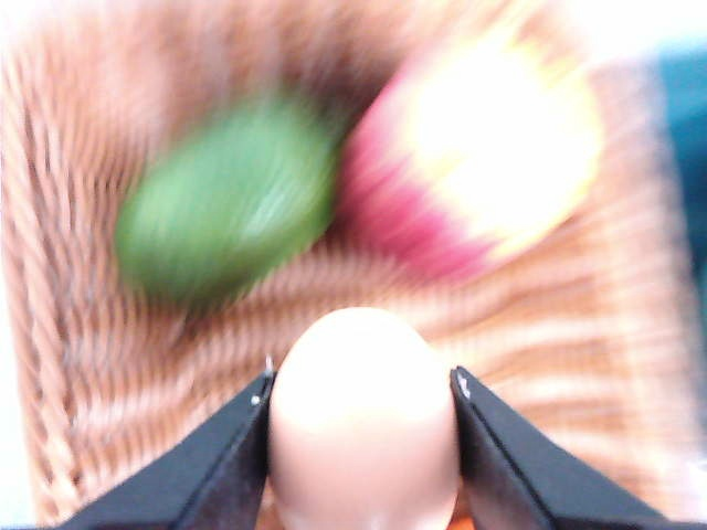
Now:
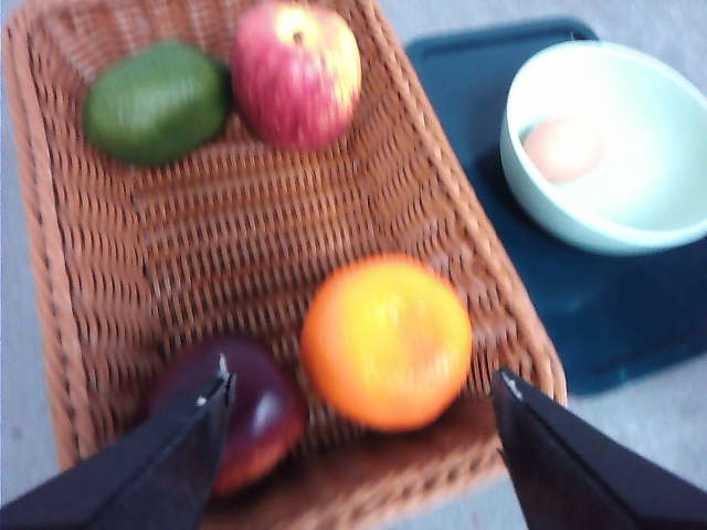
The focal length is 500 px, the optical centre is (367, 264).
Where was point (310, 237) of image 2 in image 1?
hidden
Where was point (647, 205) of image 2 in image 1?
out of view
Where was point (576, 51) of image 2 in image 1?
out of view
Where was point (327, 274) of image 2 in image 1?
hidden
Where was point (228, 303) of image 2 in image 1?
hidden
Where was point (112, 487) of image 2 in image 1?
on the gripper
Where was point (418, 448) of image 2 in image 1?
out of view
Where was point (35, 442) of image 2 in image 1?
out of view
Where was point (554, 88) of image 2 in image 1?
out of view
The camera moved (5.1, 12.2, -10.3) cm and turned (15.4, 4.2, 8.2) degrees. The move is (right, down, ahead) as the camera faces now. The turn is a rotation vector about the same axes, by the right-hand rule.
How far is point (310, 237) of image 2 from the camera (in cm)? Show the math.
Match in image 1: hidden, so can't triangulate
Depth by eye ≈ 28.6 cm
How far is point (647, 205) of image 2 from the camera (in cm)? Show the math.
Match in image 1: out of view, so can't triangulate
Depth by eye ≈ 32.2 cm
